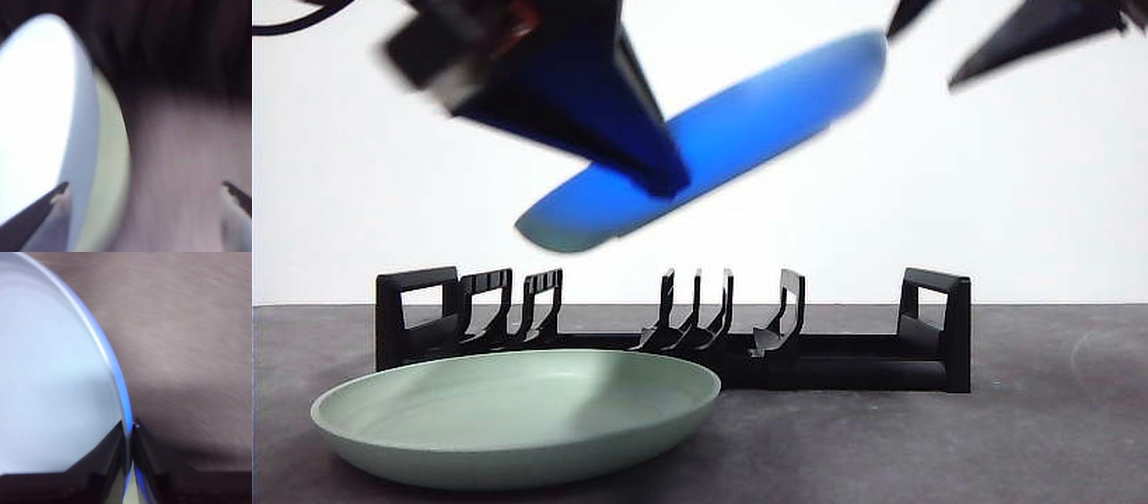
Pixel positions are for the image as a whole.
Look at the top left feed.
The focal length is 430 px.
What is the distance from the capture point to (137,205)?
36.1cm

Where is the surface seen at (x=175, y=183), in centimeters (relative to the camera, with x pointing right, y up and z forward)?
(4.0, -4.7, 35.0)

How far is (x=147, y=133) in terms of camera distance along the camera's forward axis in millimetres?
375

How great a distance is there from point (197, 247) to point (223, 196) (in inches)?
8.57

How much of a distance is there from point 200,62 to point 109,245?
17.0cm

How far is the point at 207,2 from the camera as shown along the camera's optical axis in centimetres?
36.6

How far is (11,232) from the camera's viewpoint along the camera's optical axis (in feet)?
0.321

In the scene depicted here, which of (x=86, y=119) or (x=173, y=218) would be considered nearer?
(x=86, y=119)

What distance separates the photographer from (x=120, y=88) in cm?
39.4

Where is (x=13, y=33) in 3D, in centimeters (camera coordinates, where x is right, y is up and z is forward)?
(-9.9, 8.2, 38.3)

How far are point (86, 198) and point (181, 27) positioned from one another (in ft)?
0.556

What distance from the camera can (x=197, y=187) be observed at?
0.341 m

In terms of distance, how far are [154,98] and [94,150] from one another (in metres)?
0.148

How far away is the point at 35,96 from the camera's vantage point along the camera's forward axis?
0.296 metres

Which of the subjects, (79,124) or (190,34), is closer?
(79,124)

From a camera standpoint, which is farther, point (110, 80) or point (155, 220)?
point (110, 80)

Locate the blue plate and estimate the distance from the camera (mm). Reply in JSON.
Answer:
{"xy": [16, 169], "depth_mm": 286}

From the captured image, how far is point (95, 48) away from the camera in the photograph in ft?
1.103
